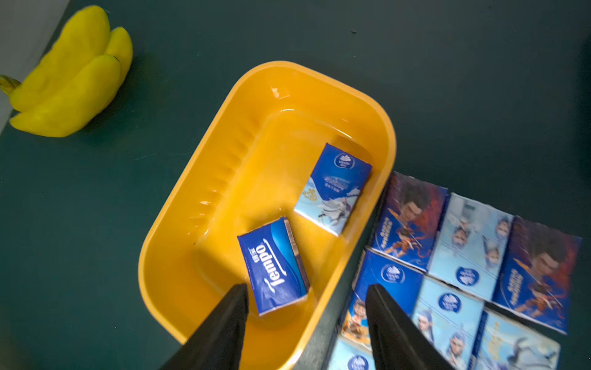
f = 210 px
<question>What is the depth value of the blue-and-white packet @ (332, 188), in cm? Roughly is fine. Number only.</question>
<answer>21</answer>
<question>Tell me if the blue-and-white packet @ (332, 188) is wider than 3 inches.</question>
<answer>no</answer>
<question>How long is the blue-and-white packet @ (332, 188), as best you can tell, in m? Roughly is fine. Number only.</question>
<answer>0.08</answer>
